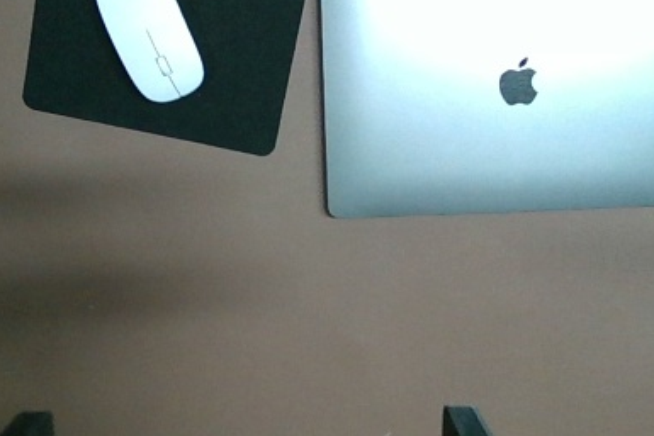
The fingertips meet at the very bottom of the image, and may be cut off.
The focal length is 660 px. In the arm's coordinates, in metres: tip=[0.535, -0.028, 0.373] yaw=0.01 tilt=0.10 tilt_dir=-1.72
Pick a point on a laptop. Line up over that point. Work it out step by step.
Laptop: at (518, 73)
Spot straight below the gripper: (288, 164)
Offset right in the picture ≈ 0.184 m
Offset up in the picture ≈ 0.069 m
Picture right, in the arm's axes = (cos(yaw), sin(yaw)) = (cos(0.01), sin(0.01)) = (1.000, 0.010)
Picture up, in the arm's axes = (-sin(yaw), cos(yaw)) = (-0.010, 1.000)
Move = offset right × picture right + offset up × picture up = 0.184 × (1.000, 0.010) + 0.069 × (-0.010, 1.000) = (0.183, 0.071) m
New position = tip + move = (0.535, -0.028) + (0.183, 0.071) = (0.718, 0.043) m
Length of the move = √(0.183² + 0.071²) = 0.196 m
Lined up before moving (within 0.02 m)? 0.196 ≥ 0.02, so no
